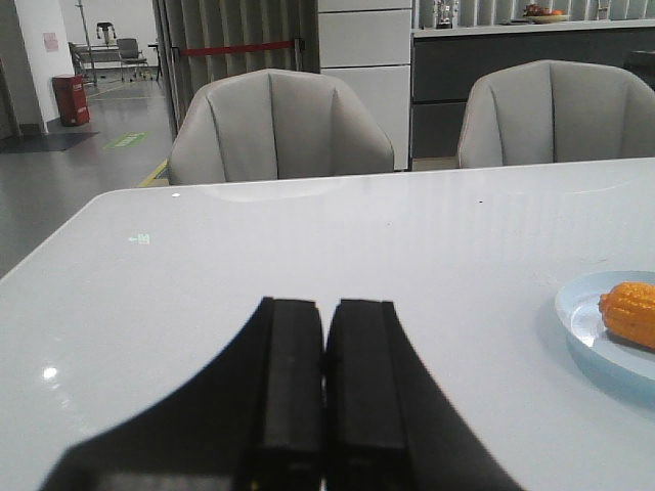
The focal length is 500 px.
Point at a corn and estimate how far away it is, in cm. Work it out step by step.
Position in the image: (632, 312)
Edge pixels: (626, 281), (626, 344)
Apparent size = 344 - 281 = 63 px
Actual size: about 5.2 cm
Depth = focal length * actual size / apparent size = 500 * 5.2 / 63 = 41.3 cm
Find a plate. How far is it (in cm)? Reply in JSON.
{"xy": [583, 318], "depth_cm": 45.5}
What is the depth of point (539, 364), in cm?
40.1
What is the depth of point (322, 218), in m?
0.723
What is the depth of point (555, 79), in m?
1.109
